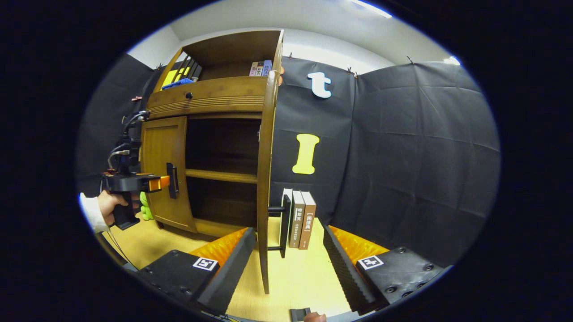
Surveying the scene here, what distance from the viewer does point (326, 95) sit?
0.956 metres

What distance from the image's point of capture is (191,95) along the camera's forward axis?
353mm

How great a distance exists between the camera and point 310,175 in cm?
106.3

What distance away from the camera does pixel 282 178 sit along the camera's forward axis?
103.7 centimetres

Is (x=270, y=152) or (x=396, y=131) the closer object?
(x=270, y=152)

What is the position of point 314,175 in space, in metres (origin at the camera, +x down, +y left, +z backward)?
(0.096, -0.201, -1.068)

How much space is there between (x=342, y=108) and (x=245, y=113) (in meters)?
0.897

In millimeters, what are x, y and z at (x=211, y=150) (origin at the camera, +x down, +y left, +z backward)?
(-98, 459, -772)

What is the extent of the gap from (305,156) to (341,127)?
38.9cm

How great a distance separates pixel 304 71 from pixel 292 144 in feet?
2.305

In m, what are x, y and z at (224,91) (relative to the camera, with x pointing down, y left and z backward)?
(-0.272, 0.204, -0.379)

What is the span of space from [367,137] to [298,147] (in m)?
0.520

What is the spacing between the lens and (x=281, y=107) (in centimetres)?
93.9

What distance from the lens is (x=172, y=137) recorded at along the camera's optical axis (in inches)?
15.03

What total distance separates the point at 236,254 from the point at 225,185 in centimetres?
81.4

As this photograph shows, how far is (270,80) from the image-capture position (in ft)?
0.437

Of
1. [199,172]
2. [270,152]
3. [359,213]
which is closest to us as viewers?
[270,152]

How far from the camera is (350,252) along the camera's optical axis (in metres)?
0.083

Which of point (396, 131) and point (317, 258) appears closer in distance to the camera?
point (317, 258)

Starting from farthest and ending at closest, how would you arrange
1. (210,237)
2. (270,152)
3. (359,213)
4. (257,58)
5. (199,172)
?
(359,213) → (257,58) → (210,237) → (199,172) → (270,152)

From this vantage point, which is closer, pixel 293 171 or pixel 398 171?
pixel 398 171

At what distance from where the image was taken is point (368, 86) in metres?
0.870

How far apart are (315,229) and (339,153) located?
2.169 ft
